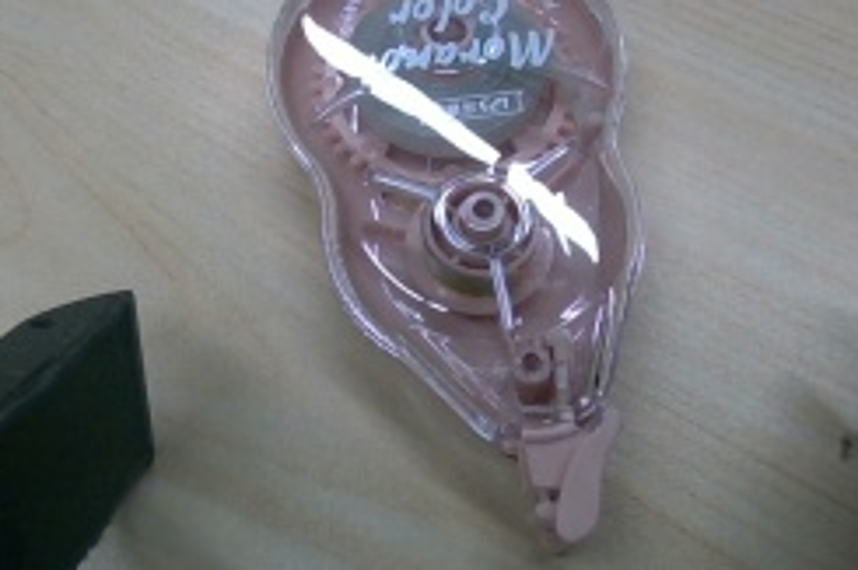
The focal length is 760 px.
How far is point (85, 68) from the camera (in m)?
0.126
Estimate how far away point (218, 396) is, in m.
0.103
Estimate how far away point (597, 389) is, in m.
0.096
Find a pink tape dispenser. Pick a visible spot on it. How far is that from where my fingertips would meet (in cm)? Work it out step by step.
Where the fingertips would meet: at (496, 316), depth ≈ 11.2 cm
Pink tape dispenser: at (446, 61), depth ≈ 10.6 cm
Ahead = object depth - fingertip depth = 10.6 - 11.2 = -0.6 cm
Right of the fingertips ≈ -0.7 cm
Down from the fingertips ≈ -3.6 cm
Straight-line distance = √(ahead² + right² + down²) = √((-0.6)² + (-0.7)² + (-3.6)²) = 3.7 cm
